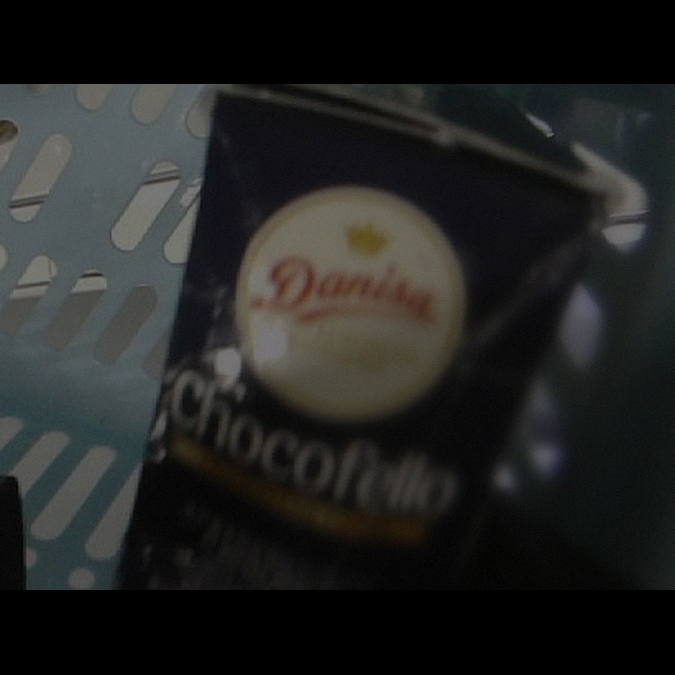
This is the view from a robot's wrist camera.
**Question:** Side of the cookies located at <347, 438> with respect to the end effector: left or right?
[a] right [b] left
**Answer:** [a]

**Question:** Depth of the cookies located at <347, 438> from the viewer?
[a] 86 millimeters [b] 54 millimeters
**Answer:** [a]

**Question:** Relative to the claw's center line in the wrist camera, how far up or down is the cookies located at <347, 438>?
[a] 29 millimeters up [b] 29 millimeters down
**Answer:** [a]

